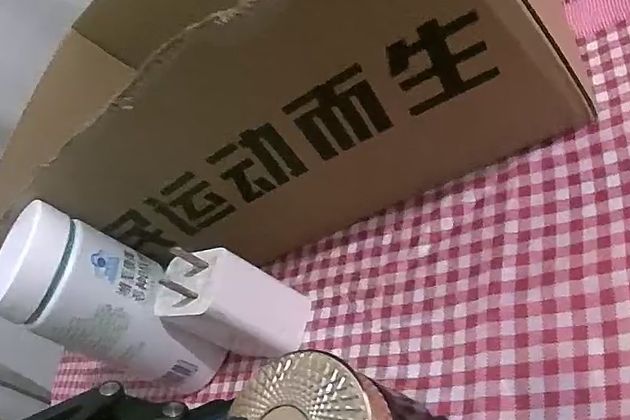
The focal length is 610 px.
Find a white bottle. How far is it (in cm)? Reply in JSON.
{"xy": [64, 282], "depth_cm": 22.6}
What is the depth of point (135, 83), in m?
0.19
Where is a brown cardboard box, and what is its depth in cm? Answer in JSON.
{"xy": [341, 31], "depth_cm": 16.7}
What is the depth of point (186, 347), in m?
0.27
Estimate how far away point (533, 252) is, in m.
0.20
